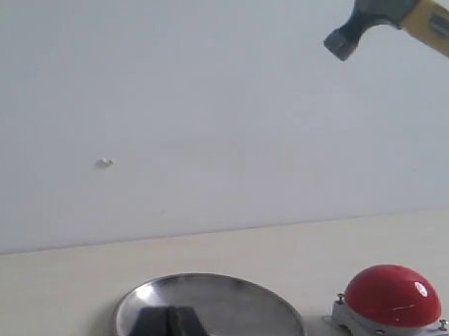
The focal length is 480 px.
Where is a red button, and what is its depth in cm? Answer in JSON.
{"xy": [388, 294], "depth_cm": 48.0}
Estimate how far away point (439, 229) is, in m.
0.819
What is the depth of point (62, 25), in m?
0.602
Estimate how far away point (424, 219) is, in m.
0.863
